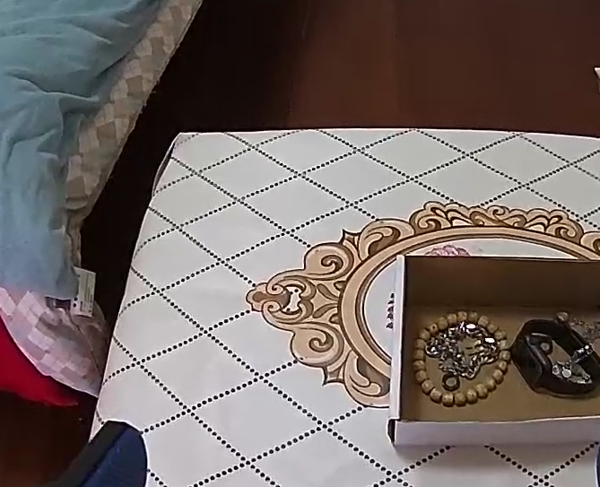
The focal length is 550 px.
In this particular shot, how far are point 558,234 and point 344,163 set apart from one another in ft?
0.695

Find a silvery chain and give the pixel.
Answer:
[468,344]

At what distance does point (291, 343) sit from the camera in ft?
1.410

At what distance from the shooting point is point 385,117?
3.920ft

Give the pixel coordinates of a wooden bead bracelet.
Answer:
(425, 365)

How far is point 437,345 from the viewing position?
40.4cm

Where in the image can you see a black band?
[553, 365]

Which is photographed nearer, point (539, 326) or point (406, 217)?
point (539, 326)

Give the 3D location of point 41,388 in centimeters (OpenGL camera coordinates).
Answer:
(-34.4, -18.5, -65.0)

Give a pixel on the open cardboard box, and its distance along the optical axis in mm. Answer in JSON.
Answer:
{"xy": [522, 275], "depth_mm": 378}

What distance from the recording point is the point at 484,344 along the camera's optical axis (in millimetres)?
400

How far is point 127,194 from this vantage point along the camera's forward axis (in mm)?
1157

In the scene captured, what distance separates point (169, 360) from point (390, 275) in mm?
195

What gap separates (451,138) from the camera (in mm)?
529

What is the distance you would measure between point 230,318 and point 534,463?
26.4 centimetres

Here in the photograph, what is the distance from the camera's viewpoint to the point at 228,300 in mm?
459

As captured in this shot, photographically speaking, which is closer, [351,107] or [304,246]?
[304,246]

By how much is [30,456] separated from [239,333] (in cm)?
68.6

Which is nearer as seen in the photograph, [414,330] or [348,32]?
[414,330]

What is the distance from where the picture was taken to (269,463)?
37.7cm

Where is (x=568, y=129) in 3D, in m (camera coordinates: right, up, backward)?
(0.598, 0.264, -1.119)
